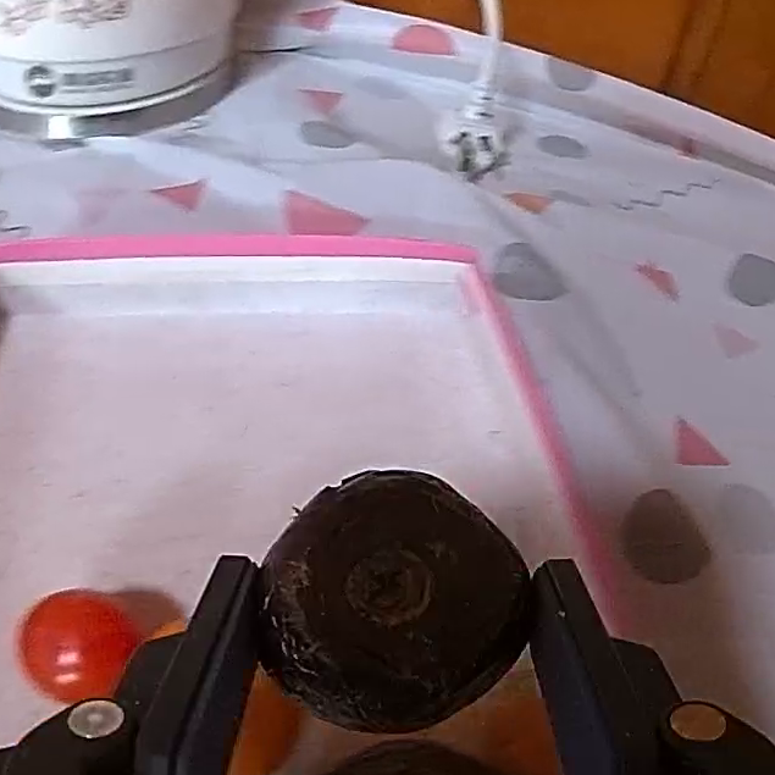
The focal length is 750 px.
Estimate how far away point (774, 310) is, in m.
0.34
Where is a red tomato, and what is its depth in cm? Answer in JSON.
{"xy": [73, 641], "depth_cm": 14.9}
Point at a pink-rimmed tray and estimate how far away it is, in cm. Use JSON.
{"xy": [205, 256], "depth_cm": 24.9}
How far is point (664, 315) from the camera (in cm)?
31.3
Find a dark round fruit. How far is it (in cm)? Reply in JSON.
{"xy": [394, 602], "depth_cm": 10.4}
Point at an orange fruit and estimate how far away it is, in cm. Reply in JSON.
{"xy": [266, 736], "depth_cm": 14.3}
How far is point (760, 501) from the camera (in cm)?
25.2
